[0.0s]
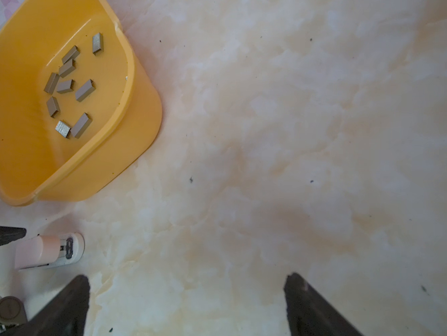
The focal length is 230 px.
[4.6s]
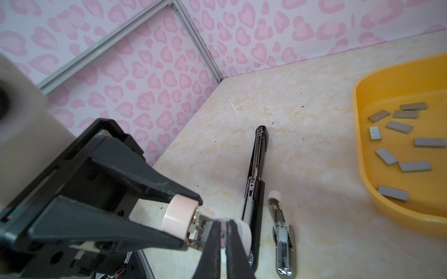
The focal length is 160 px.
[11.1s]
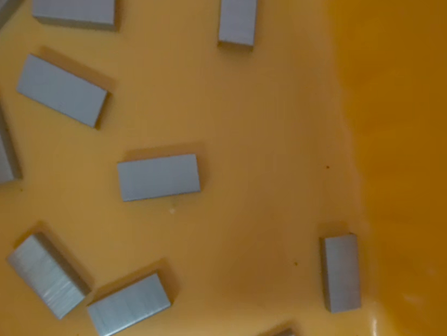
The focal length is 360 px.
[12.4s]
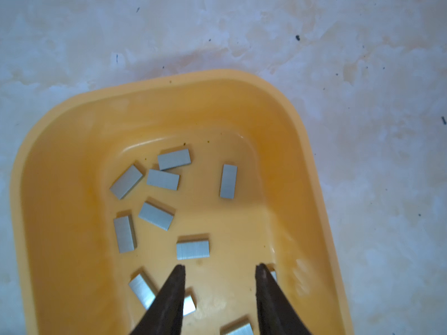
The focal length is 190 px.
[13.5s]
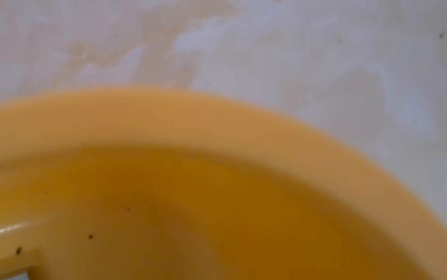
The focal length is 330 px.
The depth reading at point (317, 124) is 0.112 m.
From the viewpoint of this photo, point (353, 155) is 0.116 m away.
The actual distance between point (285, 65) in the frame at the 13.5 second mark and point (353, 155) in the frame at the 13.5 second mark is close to 0.034 m.
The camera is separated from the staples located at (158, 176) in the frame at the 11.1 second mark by 0.129 m.
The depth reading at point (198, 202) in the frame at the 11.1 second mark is 0.134 m.
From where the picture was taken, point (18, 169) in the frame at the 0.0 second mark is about 0.187 m away.
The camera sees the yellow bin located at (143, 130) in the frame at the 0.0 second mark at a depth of 0.181 m.
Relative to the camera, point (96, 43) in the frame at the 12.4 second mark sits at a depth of 0.167 m.
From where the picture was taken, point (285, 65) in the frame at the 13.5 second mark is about 0.110 m away.
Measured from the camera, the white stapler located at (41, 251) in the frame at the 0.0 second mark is 0.167 m away.
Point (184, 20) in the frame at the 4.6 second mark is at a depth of 0.717 m.
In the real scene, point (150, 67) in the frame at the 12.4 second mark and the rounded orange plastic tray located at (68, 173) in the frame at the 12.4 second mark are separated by 0.108 m, point to point.
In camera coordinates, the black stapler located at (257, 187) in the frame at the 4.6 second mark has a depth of 0.308 m.
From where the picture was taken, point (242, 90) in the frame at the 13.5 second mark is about 0.106 m away.
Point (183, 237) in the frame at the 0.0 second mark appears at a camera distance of 0.182 m.
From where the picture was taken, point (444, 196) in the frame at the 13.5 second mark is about 0.124 m away.
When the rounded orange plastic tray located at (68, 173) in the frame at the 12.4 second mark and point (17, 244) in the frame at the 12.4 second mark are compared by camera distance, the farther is the rounded orange plastic tray located at (68, 173) in the frame at the 12.4 second mark.
